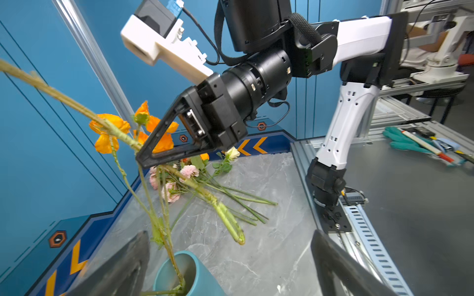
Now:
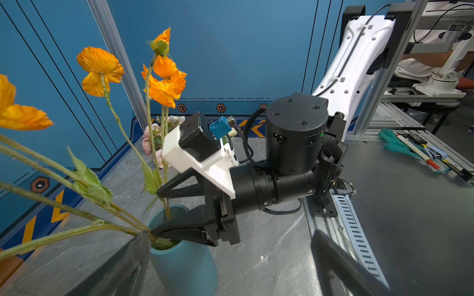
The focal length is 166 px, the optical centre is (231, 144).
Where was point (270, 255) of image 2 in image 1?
[287, 283]
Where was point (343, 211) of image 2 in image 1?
[357, 224]
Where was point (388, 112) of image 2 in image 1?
[390, 107]
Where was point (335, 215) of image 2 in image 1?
[349, 230]
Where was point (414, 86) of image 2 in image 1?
[412, 75]
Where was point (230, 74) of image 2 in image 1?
hidden
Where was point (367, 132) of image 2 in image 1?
[370, 132]
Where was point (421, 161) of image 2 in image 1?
[433, 156]
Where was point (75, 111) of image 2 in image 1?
[84, 162]
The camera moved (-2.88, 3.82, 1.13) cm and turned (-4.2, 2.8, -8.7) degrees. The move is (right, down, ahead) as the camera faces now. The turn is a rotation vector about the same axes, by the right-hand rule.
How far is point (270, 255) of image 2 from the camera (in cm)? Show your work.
Same point in image 1: (287, 283)
Lens distortion: small, but non-square pixels can throw off triangulation
Depth ≈ 40.0 cm
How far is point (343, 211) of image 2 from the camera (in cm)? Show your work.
Same point in image 1: (357, 224)
Lens distortion: small, but non-square pixels can throw off triangulation
Depth ≈ 47.1 cm
